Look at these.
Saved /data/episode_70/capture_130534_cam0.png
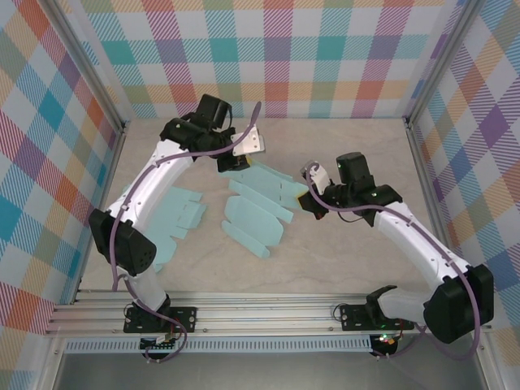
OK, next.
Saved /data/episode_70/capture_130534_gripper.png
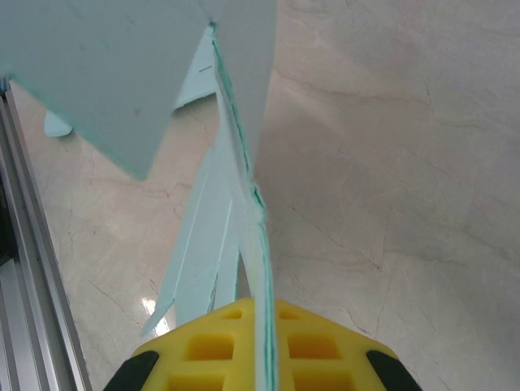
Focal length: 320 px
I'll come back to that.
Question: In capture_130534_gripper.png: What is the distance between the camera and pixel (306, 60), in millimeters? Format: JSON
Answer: {"answer_mm": 408}

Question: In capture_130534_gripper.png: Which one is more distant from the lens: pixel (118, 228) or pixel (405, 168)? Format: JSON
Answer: {"answer": "pixel (118, 228)"}

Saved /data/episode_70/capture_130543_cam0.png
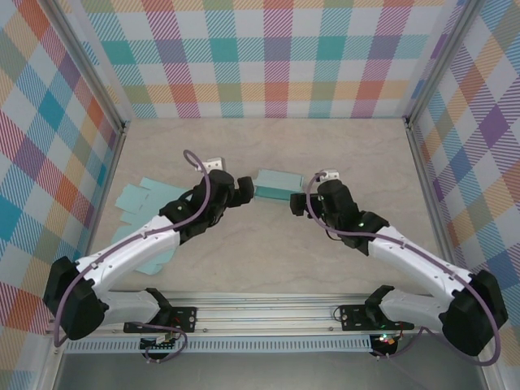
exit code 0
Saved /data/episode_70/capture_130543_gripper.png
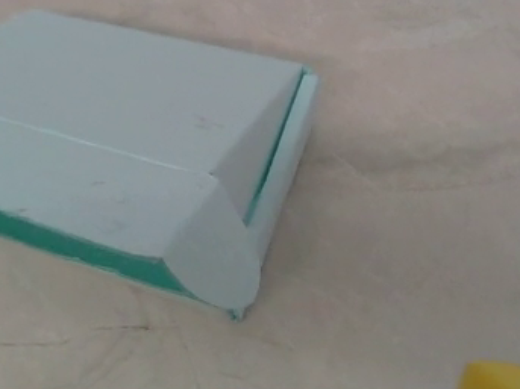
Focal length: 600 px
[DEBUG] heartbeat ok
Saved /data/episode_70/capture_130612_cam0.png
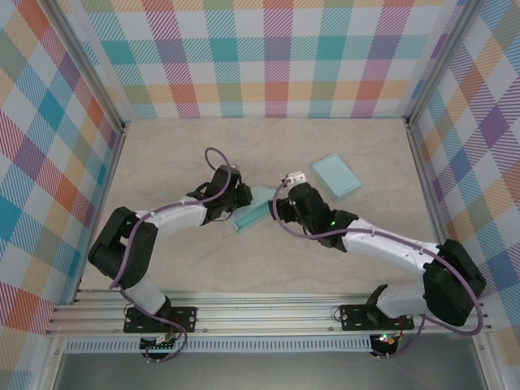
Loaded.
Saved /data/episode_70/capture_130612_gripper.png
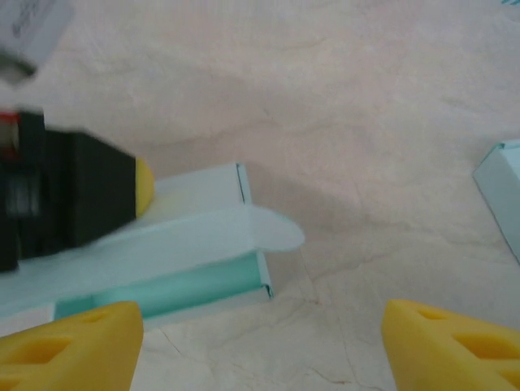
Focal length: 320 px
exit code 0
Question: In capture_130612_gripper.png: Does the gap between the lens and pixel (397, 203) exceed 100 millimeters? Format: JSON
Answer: {"answer": true}

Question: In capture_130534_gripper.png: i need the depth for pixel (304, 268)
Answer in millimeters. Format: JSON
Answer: {"answer_mm": 294}

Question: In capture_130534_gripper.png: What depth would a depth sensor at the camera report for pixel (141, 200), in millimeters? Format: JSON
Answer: {"answer_mm": 376}

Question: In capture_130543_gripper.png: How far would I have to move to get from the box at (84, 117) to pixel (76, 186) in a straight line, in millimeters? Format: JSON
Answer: {"answer_mm": 41}

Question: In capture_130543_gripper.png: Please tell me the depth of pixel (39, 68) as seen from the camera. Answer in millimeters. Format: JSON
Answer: {"answer_mm": 221}

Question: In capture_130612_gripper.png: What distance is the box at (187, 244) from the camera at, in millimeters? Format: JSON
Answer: {"answer_mm": 148}

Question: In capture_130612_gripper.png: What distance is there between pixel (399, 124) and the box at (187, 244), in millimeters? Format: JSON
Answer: {"answer_mm": 259}

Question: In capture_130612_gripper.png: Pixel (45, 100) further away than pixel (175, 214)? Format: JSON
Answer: {"answer": true}

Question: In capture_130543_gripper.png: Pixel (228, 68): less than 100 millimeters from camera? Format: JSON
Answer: {"answer": false}

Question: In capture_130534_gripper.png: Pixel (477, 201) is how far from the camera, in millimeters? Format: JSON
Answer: {"answer_mm": 281}

